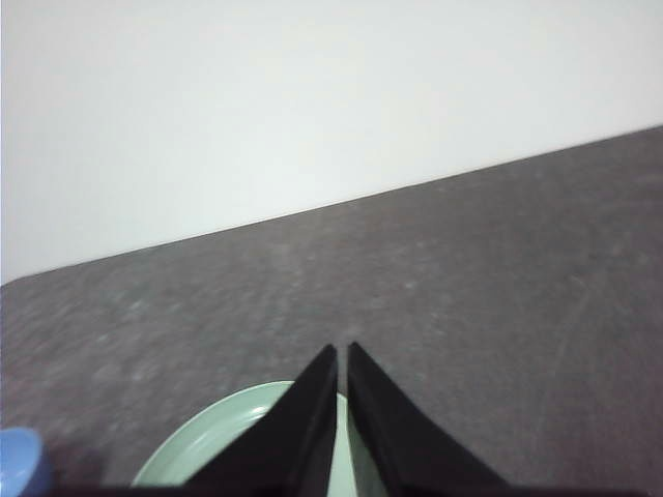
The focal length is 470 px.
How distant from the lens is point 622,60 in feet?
2.16

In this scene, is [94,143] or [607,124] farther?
[94,143]

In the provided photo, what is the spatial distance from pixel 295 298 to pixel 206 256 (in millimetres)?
260

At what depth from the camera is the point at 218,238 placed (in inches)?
32.51

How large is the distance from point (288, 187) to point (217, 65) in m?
0.22

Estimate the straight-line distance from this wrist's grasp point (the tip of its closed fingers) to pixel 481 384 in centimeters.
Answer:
29.9

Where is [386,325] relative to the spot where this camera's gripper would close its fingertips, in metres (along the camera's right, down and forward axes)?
(0.048, 0.052, 0.362)

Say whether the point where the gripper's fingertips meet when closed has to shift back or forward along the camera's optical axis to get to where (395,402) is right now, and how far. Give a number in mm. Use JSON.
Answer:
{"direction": "back", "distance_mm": 34}

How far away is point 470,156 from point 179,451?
584 mm

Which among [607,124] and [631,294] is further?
[607,124]

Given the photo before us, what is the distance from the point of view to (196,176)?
2.617 ft

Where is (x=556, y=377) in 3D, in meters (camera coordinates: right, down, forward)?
(0.171, 0.103, 0.370)

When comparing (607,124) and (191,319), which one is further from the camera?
(607,124)

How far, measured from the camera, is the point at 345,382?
0.43m

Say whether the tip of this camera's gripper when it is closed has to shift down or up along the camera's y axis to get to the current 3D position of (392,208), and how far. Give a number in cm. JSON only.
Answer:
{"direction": "up", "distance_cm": 9.0}

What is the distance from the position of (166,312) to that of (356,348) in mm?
589

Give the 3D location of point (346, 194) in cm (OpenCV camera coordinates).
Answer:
(1.1, -9.1, 79.6)

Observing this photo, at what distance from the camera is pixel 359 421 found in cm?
9.6

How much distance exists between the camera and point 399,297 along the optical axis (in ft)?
1.71

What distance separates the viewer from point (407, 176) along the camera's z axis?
771mm

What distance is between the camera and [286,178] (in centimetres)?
78.9

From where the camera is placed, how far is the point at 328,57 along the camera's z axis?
685mm

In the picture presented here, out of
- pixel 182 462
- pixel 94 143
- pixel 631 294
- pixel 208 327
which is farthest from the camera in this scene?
pixel 94 143

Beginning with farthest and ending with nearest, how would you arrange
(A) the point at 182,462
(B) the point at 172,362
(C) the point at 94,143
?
(C) the point at 94,143 > (B) the point at 172,362 > (A) the point at 182,462

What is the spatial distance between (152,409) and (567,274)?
0.44 metres

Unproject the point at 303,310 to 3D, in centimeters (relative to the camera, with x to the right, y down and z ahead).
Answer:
(-4.4, 7.5, 55.6)

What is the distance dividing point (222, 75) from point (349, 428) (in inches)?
27.29
